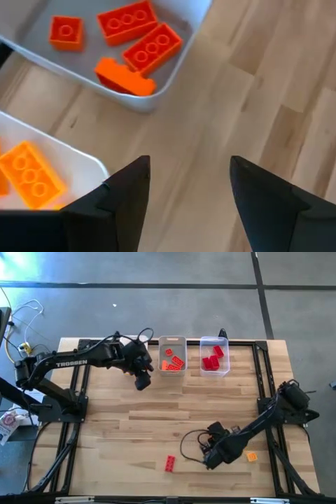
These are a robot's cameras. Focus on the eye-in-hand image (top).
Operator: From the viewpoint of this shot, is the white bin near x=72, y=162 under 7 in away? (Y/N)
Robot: N
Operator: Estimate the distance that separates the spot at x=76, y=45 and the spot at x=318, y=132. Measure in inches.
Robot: I'd say 12.0 in.
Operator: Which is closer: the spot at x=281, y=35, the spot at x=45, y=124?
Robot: The nearer one is the spot at x=45, y=124.
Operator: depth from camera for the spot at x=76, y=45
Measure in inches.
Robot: Somewhere near 10.1 in.
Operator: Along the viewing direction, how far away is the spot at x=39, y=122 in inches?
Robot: I'd estimate 10.1 in.
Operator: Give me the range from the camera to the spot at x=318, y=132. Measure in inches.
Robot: Maybe 10.8 in.
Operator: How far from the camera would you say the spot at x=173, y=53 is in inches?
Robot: I'd say 10.5 in.
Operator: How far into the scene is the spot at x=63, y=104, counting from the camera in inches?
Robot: I'd estimate 10.3 in.
